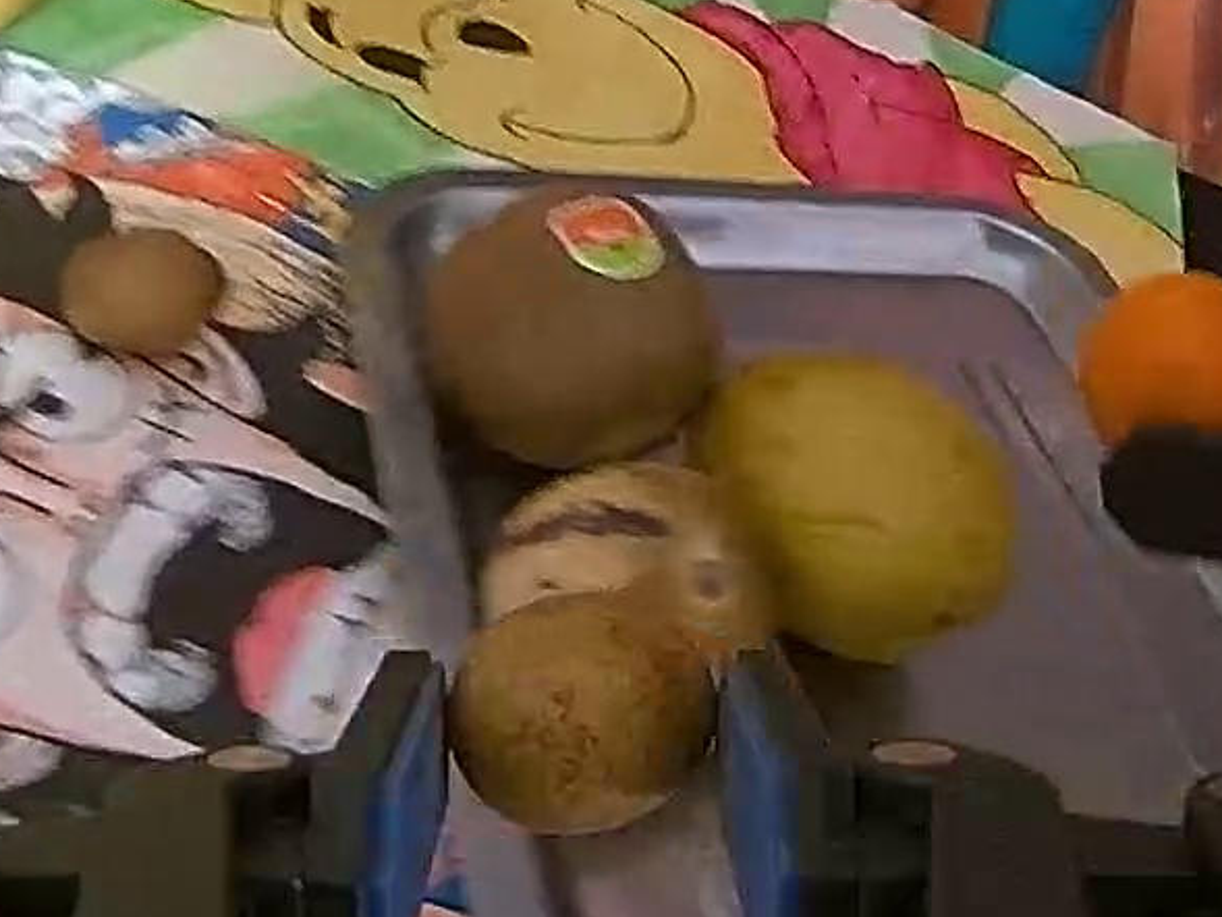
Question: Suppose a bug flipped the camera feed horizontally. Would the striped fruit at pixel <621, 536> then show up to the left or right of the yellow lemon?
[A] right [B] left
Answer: [A] right

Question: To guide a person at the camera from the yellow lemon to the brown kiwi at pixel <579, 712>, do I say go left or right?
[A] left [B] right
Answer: [A] left

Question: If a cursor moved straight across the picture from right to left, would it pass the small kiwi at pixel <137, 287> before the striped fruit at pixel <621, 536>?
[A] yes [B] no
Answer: [B] no

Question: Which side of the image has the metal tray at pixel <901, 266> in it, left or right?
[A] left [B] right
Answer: [B] right

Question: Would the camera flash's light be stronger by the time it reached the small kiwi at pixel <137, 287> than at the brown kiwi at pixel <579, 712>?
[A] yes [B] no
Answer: [B] no

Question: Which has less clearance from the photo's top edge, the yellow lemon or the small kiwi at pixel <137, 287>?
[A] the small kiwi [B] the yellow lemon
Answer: [A] the small kiwi

